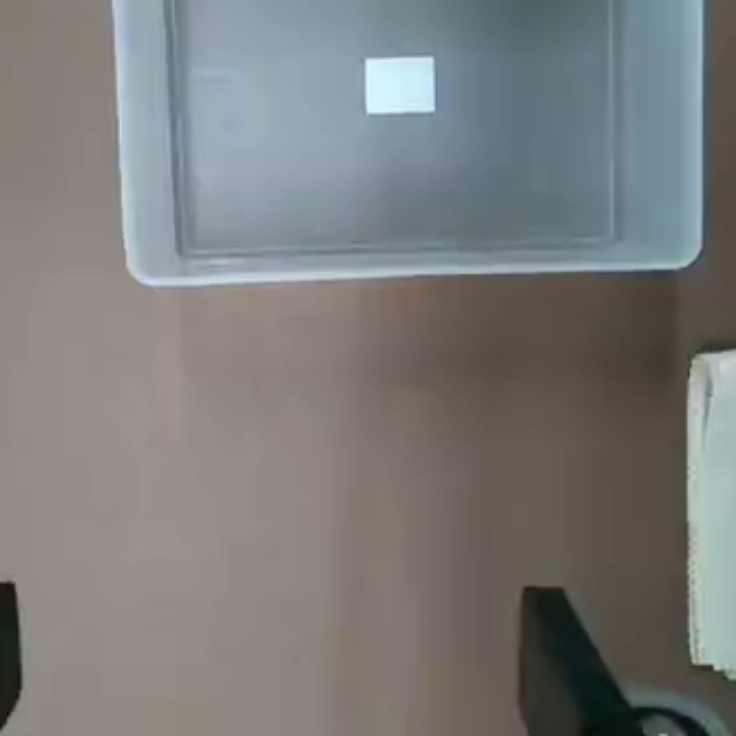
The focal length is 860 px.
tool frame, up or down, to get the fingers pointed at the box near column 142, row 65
up

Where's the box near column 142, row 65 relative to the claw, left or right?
left

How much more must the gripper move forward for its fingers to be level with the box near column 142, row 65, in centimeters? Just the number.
37.4

